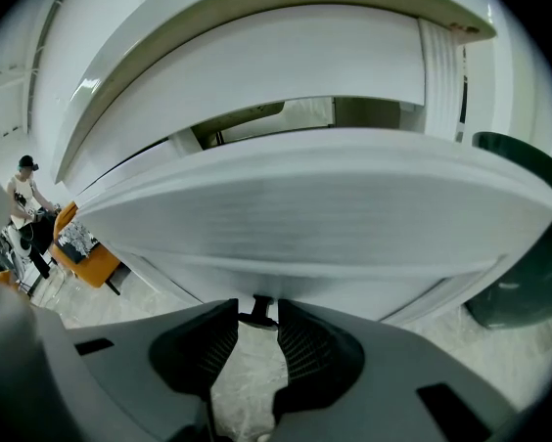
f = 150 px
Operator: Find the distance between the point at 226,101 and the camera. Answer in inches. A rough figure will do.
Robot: about 5 in
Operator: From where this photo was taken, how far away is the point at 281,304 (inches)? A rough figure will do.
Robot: about 4 in
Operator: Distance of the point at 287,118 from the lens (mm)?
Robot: about 498 mm
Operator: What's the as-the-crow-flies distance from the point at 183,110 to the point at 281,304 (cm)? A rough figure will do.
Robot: about 21 cm
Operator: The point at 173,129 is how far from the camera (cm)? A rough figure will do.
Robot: about 14 cm
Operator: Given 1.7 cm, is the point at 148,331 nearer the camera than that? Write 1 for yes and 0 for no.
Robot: 0
